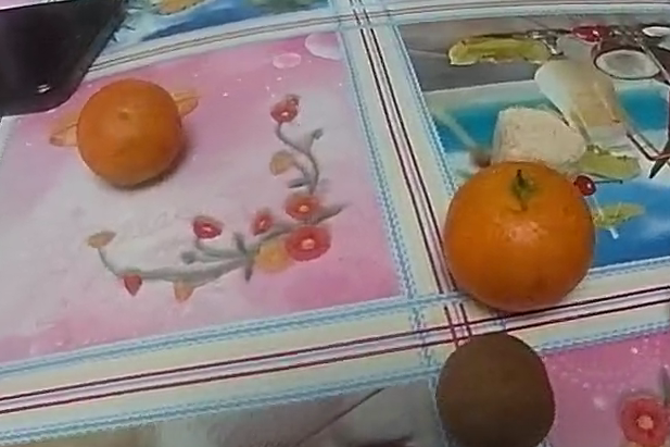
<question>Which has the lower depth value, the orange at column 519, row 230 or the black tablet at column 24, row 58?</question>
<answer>The orange</answer>
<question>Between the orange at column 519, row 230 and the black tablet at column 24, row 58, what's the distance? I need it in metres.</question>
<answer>0.213 metres</answer>
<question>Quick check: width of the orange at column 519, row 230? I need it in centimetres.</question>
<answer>3.4 centimetres</answer>
